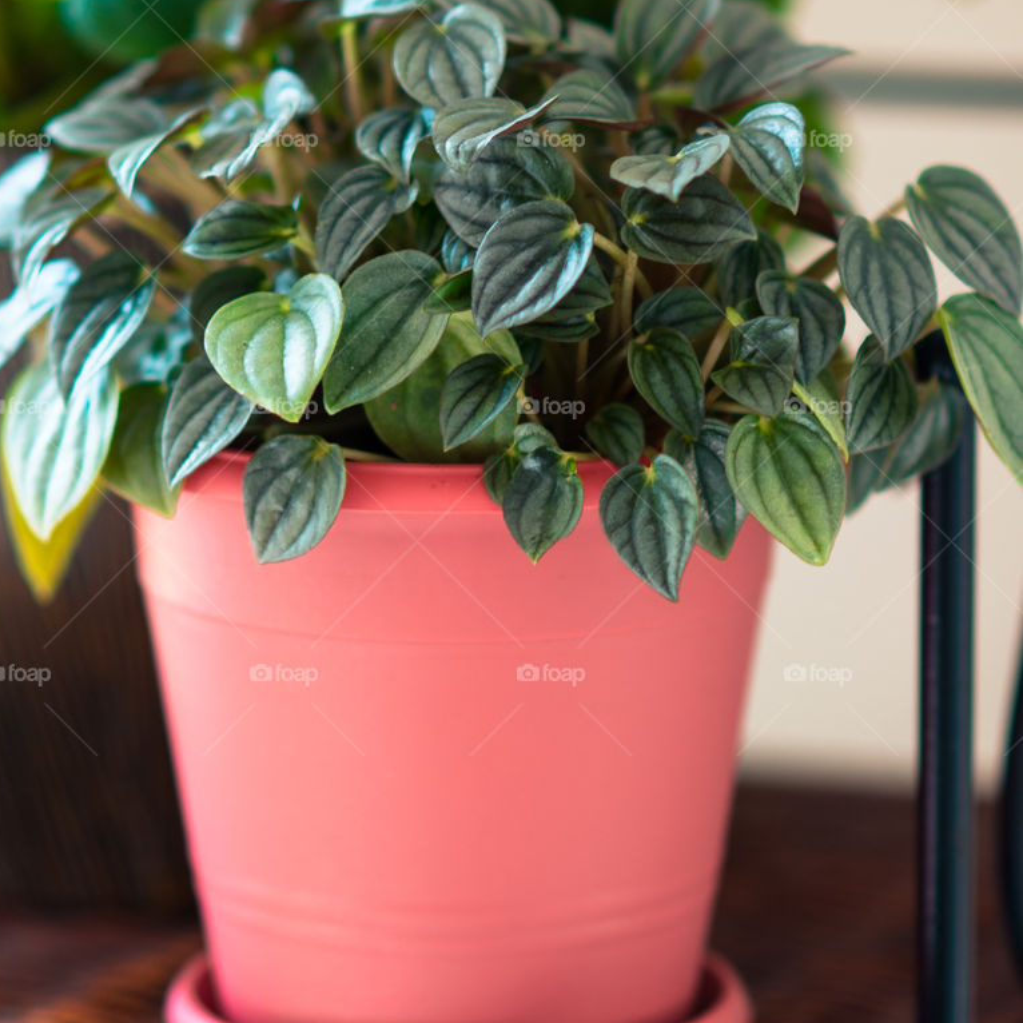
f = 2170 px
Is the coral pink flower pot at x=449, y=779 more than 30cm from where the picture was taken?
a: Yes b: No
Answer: a: Yes
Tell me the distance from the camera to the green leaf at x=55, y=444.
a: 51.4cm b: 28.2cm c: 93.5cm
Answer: a: 51.4cm
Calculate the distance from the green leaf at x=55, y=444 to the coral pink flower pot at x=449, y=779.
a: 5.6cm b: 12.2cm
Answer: b: 12.2cm
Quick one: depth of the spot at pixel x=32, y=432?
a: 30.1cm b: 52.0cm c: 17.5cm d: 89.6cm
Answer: b: 52.0cm
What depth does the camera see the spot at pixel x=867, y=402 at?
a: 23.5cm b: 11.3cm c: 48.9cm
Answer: c: 48.9cm
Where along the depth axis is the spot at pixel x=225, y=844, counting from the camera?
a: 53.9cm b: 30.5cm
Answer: a: 53.9cm
